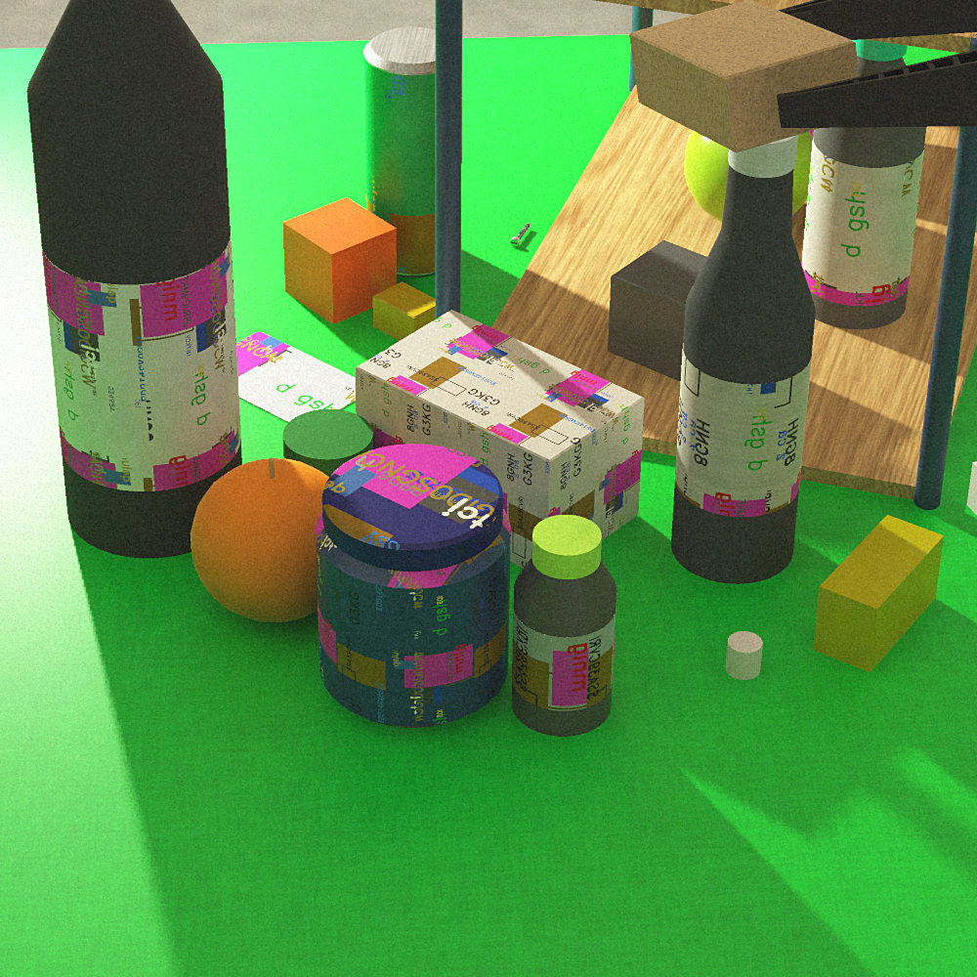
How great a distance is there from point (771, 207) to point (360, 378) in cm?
23.9

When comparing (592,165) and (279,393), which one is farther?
(592,165)

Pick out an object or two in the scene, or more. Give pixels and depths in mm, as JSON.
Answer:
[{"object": "block", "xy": [338, 259], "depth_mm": 1489}, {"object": "bottle", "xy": [744, 382], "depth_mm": 1254}]

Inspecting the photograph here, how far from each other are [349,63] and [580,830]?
738 mm

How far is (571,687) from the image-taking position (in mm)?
1211

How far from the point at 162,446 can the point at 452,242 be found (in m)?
0.187

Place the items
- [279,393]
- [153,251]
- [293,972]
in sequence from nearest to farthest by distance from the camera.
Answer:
[293,972] < [153,251] < [279,393]

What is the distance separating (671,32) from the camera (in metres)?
0.997

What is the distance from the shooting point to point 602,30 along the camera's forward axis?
351.5cm

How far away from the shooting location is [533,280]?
5.031 ft

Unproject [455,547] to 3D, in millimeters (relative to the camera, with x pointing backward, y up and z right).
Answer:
(-1176, -25, -14)

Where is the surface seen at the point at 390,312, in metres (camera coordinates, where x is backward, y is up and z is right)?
(-1.490, 0.096, -0.053)

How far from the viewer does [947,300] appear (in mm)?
1302

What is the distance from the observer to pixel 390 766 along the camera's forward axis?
3.968ft

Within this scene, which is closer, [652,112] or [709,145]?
[709,145]

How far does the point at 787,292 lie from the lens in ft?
4.066

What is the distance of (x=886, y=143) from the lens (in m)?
1.429

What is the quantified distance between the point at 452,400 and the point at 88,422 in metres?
0.174
